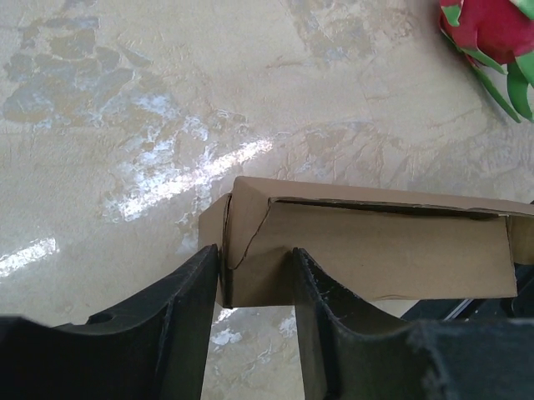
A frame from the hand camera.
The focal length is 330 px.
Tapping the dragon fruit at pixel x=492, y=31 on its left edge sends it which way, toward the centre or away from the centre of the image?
away from the centre
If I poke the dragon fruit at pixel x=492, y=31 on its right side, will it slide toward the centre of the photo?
yes
